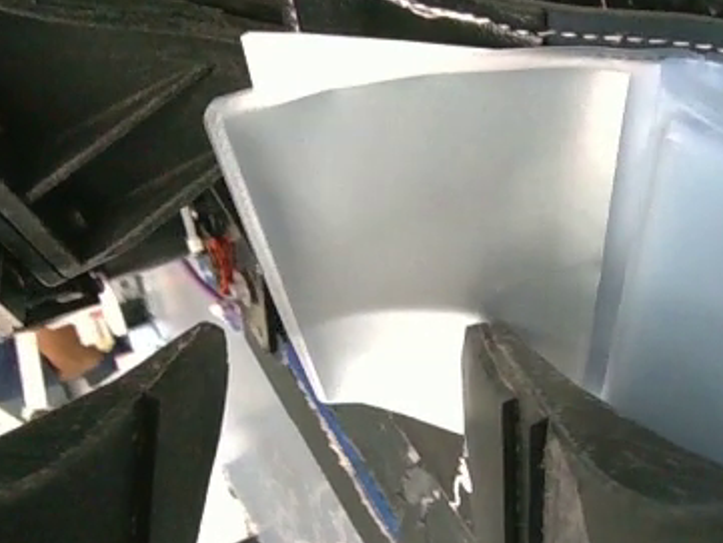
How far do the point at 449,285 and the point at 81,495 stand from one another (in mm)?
79

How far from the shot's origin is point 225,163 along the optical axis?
13.7 centimetres

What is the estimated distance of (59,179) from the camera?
0.169 metres

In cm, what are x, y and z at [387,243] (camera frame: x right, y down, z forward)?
(0.5, -0.5, 13.6)

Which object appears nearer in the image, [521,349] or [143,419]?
[143,419]

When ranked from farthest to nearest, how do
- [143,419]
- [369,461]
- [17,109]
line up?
[369,461] > [17,109] > [143,419]

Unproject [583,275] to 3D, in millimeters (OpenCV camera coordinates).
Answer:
(35, 1, 123)

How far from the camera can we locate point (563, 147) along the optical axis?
0.112m

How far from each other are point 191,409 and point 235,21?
0.331 feet

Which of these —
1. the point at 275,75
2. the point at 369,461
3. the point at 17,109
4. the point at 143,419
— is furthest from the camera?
the point at 369,461

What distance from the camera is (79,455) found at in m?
0.086

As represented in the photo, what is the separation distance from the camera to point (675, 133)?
0.092 meters

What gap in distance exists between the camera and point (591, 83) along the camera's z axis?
0.342 ft

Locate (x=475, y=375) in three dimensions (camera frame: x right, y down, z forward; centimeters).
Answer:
(1.7, 1.5, 11.5)

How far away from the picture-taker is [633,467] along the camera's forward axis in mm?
78

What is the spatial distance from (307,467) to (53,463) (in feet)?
1.182

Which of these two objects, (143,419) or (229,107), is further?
(229,107)

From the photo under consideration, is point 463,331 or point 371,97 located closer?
point 371,97

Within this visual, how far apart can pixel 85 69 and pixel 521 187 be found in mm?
99

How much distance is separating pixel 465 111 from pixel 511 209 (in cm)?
1.8

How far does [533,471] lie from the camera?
0.258 feet

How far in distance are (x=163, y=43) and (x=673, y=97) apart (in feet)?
0.368

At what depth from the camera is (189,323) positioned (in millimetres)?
664
